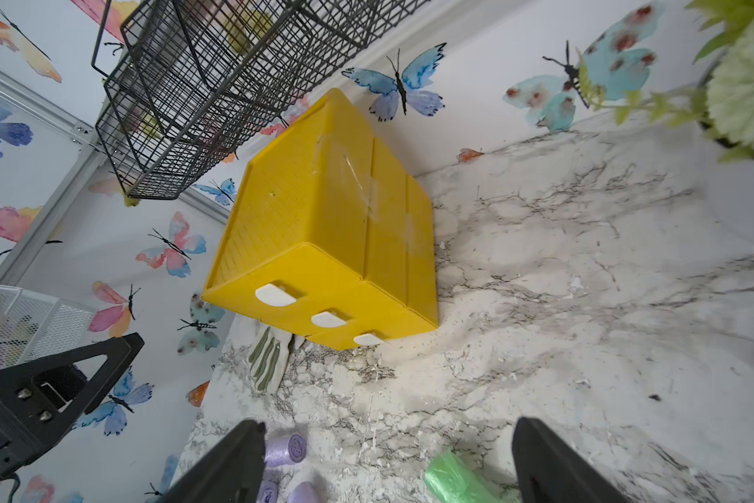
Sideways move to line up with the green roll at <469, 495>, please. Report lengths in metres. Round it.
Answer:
Right by 0.08 metres.
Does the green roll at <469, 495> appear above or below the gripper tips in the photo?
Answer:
Below.
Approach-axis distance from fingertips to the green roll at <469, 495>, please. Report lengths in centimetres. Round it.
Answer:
10 centimetres.
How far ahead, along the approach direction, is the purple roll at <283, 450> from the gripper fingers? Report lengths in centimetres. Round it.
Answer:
21 centimetres.
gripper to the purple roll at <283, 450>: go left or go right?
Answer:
Left.
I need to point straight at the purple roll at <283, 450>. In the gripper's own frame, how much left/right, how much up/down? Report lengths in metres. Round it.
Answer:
Left by 0.14 metres and down by 0.32 metres.
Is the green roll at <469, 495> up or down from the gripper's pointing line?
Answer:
Down.
